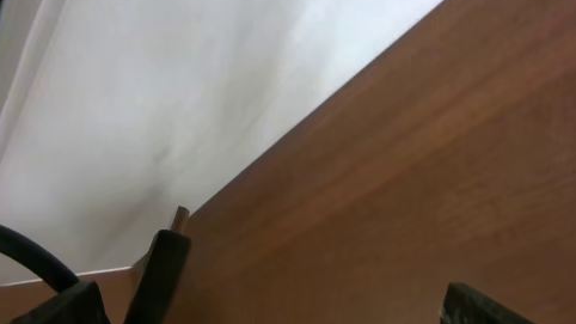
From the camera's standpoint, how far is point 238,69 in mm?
444

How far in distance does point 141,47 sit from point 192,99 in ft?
0.35

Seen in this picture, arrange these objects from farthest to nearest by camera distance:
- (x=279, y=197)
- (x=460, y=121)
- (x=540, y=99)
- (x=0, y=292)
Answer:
1. (x=0, y=292)
2. (x=279, y=197)
3. (x=460, y=121)
4. (x=540, y=99)

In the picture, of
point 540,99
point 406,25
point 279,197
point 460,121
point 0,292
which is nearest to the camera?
point 540,99

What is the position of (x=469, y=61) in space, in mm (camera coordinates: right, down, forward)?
(202, -112, 438)

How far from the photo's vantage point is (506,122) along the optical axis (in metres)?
0.41

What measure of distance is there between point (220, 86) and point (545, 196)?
14.18 inches

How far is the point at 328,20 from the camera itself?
0.42 metres

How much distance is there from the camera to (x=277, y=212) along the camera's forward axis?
2.064 ft

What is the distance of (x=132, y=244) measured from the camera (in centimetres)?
84.8

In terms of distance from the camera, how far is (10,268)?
2.412ft

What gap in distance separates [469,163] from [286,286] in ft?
1.08

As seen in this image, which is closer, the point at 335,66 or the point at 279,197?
the point at 335,66

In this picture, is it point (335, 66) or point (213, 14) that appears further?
point (335, 66)

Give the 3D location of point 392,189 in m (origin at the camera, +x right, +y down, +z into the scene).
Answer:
(0.131, 0.034, 0.493)

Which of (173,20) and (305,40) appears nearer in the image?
(173,20)

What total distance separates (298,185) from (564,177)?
0.34 metres

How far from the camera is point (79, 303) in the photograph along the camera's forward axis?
0.08 meters

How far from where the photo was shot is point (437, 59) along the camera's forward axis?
18.21 inches

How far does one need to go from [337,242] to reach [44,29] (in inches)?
16.60

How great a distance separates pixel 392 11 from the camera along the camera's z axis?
17.51 inches

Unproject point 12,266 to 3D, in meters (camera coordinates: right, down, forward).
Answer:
(-0.538, 0.203, 0.733)

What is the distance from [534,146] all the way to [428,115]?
0.381ft
